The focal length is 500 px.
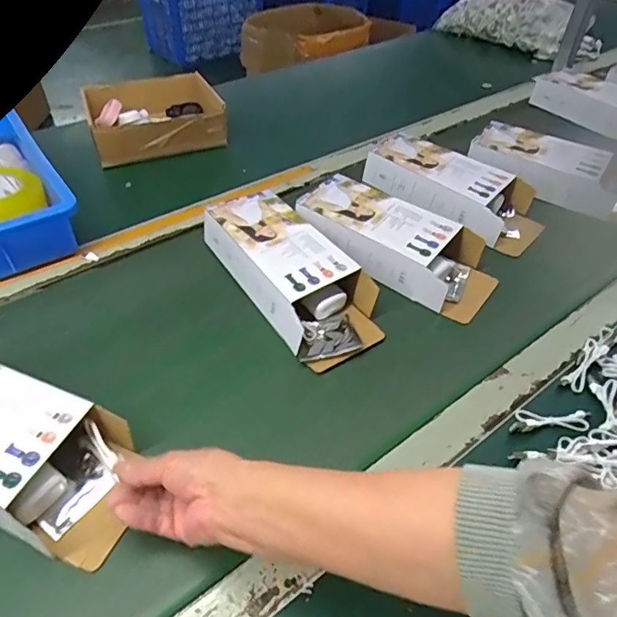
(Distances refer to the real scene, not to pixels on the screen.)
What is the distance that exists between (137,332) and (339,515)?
1.091 feet

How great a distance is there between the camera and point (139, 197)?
0.835 m

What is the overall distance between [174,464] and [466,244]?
1.438 ft

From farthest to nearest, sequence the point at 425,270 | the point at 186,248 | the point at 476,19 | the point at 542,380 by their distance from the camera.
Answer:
the point at 476,19
the point at 186,248
the point at 425,270
the point at 542,380

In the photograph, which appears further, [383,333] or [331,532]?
[383,333]

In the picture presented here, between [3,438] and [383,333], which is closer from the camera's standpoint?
[3,438]

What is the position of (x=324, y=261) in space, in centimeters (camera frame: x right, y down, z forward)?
(1.8, -5.3, 56.3)

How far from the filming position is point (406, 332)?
55.5 cm

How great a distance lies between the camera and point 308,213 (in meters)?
0.628

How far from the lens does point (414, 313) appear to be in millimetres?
574

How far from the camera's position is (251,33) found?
2.126 m

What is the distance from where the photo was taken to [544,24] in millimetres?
1149

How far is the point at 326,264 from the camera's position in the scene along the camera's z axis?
0.560 metres

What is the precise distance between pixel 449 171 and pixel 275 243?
0.928ft

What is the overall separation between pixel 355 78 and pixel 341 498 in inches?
49.50

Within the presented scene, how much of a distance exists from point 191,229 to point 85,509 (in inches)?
14.42

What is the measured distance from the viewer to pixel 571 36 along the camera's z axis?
106.2 cm

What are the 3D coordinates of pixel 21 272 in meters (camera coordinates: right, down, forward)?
(-0.339, -0.043, 0.594)

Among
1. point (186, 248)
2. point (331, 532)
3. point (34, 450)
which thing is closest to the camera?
point (331, 532)

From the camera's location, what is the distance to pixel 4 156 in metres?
0.755

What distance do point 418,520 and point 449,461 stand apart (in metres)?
0.169

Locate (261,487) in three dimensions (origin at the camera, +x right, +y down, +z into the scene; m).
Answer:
(-0.031, 0.117, 0.328)

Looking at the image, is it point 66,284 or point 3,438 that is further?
point 66,284
